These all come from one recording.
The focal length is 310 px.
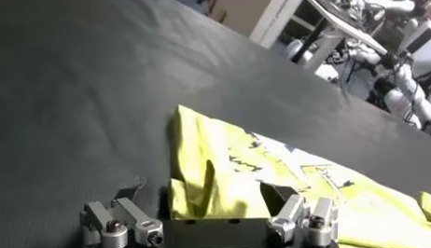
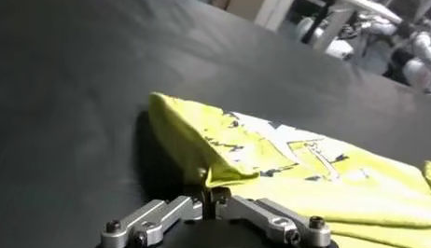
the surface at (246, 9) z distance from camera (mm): 1382
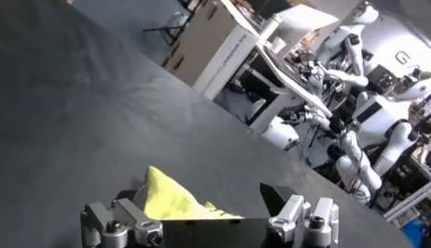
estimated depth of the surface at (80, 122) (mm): 329
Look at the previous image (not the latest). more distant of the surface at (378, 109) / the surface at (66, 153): surface at (378, 109)
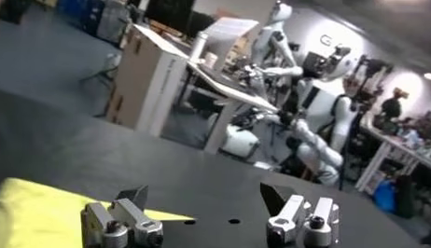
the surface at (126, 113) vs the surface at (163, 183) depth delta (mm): 994
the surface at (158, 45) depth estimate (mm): 1272
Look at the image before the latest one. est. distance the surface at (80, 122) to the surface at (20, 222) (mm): 138
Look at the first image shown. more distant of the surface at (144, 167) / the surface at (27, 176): surface at (144, 167)
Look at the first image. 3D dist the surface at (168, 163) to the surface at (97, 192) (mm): 104
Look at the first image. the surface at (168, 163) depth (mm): 405
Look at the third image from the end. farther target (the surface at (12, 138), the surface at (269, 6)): surface at (269, 6)
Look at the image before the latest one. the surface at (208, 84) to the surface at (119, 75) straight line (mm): 865
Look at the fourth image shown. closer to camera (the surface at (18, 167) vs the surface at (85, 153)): surface at (18, 167)
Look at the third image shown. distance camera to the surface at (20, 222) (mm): 213
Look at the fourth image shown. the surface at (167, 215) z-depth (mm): 401
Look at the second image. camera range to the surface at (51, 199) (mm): 195
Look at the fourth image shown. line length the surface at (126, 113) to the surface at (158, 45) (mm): 391
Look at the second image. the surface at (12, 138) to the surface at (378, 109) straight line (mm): 558
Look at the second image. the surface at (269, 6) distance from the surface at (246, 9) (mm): 160
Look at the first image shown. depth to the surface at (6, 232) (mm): 260
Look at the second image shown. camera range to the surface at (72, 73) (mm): 286
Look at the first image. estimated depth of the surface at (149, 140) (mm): 415
